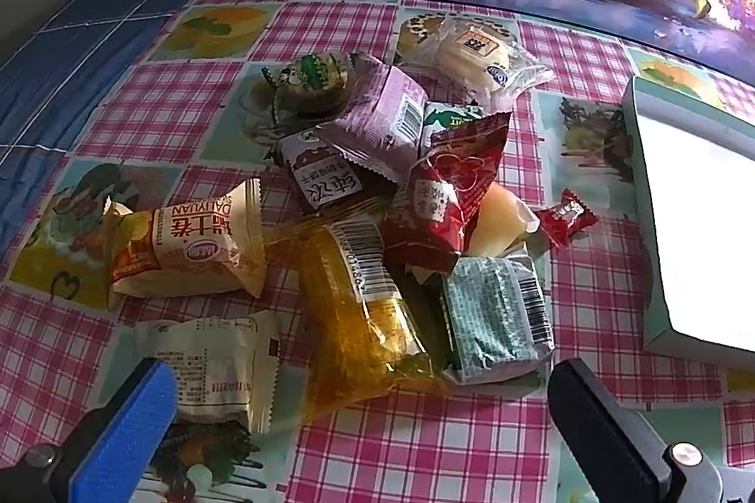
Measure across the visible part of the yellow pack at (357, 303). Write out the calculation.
True size ≈ 8.5 cm
Endpoints: (342, 219), (375, 397)
Size in the image = √((375 - 342)² + (397 - 219)²) = 181 px
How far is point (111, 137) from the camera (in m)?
0.318
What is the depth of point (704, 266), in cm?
23.1
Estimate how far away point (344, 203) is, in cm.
24.1
